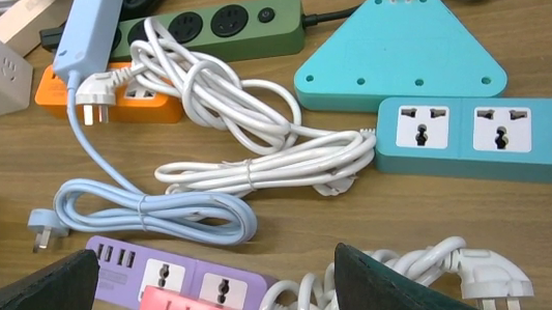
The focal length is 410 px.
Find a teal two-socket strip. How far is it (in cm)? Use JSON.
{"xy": [470, 138], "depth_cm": 27.7}
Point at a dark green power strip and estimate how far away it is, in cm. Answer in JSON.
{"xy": [216, 29], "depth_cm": 37.8}
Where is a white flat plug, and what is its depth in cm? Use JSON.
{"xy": [486, 273], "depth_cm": 22.7}
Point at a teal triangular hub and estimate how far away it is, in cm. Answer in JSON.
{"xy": [403, 50], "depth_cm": 31.3}
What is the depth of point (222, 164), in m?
0.341
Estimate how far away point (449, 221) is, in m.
0.292
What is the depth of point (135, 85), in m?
0.385
